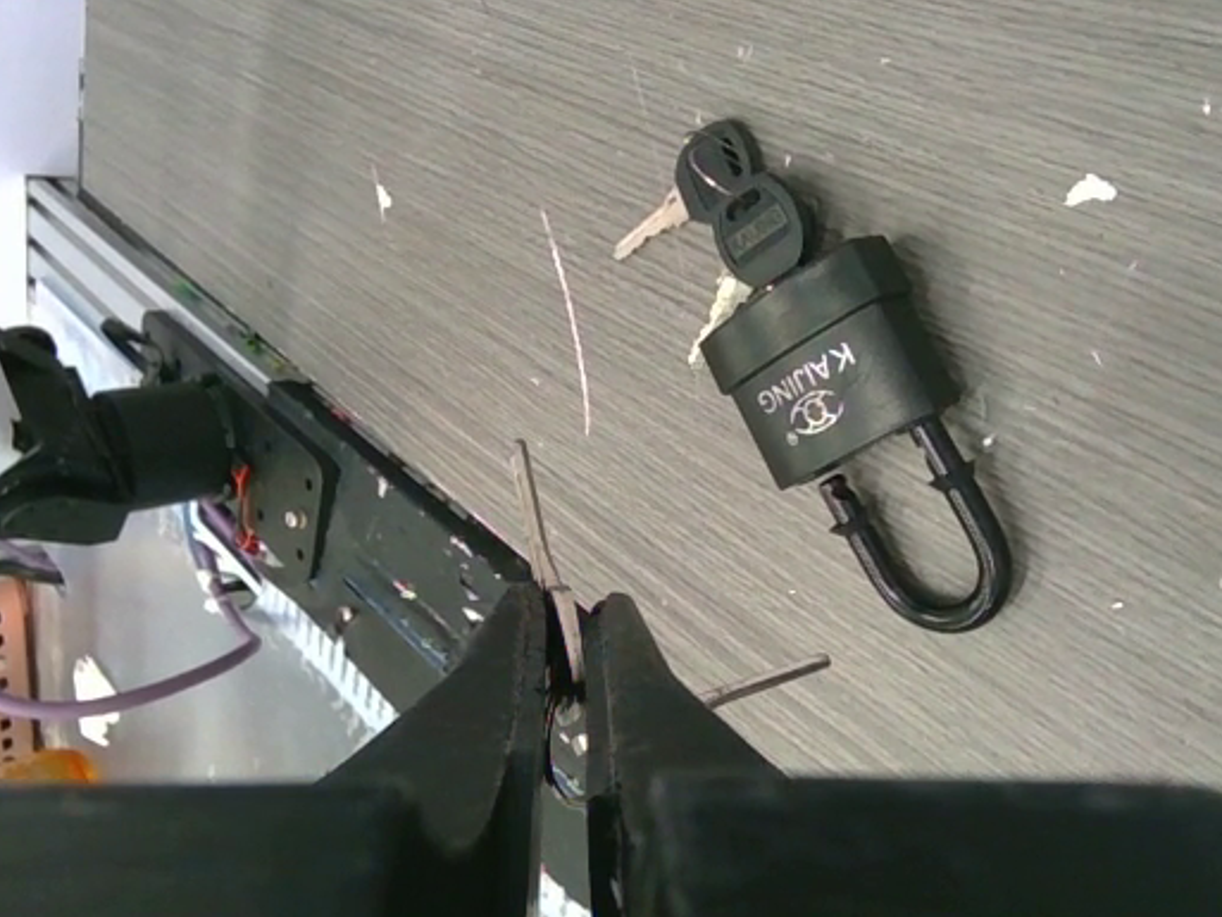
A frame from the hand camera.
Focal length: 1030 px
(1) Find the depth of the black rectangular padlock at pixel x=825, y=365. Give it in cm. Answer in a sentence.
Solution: The estimated depth of the black rectangular padlock at pixel x=825, y=365 from the camera is 26 cm.
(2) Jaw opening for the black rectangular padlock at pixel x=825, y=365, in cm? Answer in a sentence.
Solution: The true width of the black rectangular padlock at pixel x=825, y=365 is 5 cm.
